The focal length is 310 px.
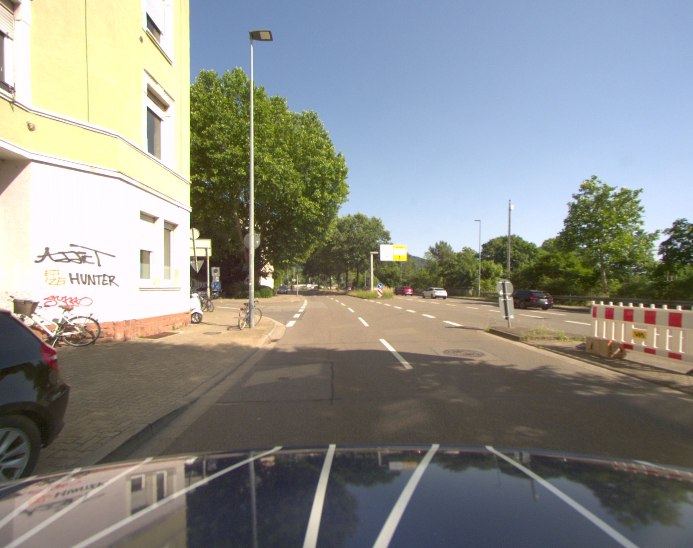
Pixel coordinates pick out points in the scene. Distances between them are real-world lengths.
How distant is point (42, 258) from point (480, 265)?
4206cm

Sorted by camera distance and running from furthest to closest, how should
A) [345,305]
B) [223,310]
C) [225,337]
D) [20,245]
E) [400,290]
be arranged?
1. [400,290]
2. [345,305]
3. [223,310]
4. [225,337]
5. [20,245]

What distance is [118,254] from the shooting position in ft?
24.0

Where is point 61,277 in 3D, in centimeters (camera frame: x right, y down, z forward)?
(-633, 8, 648)

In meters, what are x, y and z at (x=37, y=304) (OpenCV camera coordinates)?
(-6.58, 0.64, 6.14)

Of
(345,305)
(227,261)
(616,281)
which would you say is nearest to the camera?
(345,305)

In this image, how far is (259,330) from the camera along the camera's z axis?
10.6 m

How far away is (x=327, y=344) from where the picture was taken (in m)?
8.68

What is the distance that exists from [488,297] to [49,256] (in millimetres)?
38652

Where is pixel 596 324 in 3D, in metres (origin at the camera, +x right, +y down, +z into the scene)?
(5.56, 1.15, 7.02)

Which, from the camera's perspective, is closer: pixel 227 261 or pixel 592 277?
pixel 592 277

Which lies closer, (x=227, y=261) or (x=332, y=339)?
(x=332, y=339)

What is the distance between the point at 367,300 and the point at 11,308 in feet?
83.3

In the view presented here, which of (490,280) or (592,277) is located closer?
(592,277)

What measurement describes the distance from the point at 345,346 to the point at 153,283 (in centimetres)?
592

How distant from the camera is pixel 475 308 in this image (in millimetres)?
20957

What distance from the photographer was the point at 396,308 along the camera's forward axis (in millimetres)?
20409

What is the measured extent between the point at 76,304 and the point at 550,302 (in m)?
24.4

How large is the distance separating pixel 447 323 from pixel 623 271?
25.5 m

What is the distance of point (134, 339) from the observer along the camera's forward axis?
7.70 metres

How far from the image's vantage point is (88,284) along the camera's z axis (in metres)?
6.80

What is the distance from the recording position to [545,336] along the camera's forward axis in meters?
8.76

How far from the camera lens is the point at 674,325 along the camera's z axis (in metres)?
5.60
